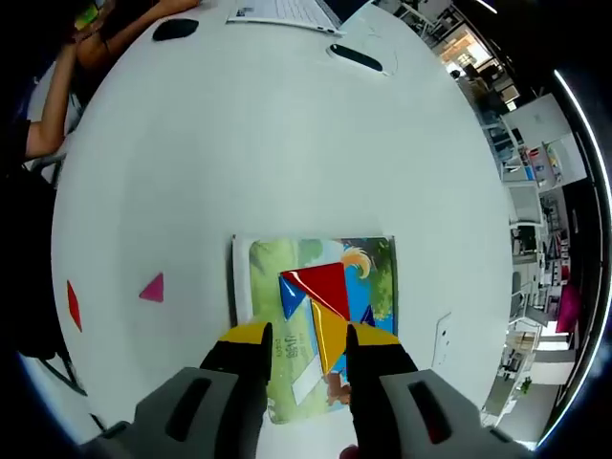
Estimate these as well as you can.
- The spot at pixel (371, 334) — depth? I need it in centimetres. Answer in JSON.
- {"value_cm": 9.0}
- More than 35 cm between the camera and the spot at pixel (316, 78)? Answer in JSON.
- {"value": false}
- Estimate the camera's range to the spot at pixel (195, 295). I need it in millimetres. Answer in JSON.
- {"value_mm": 161}
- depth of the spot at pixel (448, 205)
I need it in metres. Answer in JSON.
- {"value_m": 0.308}
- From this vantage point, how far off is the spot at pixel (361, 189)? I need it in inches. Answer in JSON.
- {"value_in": 9.4}
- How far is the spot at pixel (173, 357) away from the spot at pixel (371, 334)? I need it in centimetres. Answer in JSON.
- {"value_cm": 19.0}
